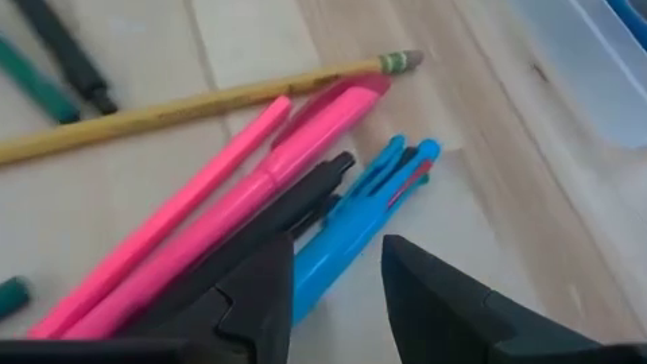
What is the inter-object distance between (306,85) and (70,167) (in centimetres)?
8.6

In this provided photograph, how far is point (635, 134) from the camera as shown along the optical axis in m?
0.183

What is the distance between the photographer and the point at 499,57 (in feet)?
0.670

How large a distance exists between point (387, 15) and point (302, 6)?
0.039 m

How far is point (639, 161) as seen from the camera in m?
0.198

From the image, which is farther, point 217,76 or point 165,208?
point 217,76

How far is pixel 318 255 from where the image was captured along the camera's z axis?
135 millimetres

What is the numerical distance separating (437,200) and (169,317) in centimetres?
10.0

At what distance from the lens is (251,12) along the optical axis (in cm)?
17.9

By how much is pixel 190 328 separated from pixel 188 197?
0.080 metres

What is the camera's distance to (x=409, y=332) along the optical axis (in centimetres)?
8.9

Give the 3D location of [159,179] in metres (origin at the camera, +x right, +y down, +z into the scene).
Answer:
(-0.054, -0.001, 0.140)

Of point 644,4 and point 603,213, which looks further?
point 644,4

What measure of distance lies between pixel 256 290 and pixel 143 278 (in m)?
0.062

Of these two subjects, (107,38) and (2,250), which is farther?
(107,38)

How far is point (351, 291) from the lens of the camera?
142 millimetres

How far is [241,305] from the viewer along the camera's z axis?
0.224 feet

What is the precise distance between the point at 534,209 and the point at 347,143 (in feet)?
0.253

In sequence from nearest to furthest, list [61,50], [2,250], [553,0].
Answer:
[2,250] → [61,50] → [553,0]

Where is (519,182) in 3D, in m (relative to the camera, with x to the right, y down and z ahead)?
(0.077, 0.000, 0.177)

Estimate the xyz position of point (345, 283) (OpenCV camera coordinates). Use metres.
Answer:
(0.007, 0.033, 0.142)

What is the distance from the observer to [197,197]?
137 mm

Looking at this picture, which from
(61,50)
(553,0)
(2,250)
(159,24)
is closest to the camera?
(2,250)
